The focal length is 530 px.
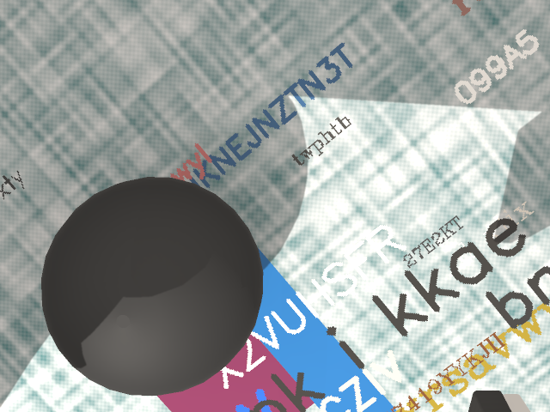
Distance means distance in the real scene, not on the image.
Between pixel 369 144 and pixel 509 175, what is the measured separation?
0.140ft

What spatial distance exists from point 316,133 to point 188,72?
4.2cm

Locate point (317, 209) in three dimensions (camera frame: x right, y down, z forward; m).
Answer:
(0.013, 0.001, 0.162)

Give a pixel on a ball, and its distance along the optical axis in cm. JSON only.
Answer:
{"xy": [151, 286], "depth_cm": 11.1}

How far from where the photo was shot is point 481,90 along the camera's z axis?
0.155 metres

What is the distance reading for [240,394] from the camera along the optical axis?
6.74 inches

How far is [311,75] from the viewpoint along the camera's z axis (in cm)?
15.6

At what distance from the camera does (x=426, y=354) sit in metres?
0.167

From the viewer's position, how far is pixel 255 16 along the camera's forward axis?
15.4cm

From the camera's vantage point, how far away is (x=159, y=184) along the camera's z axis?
12.7cm

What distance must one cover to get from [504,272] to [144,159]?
0.115m

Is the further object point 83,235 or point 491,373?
point 491,373

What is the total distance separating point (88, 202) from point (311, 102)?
7.0 cm

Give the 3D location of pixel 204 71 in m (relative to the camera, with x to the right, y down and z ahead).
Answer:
(-0.021, -0.040, 0.157)

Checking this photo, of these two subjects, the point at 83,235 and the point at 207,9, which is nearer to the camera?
the point at 83,235

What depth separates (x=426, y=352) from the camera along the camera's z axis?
16.7 centimetres

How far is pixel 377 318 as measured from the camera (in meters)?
0.166

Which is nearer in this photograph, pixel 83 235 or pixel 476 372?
pixel 83 235
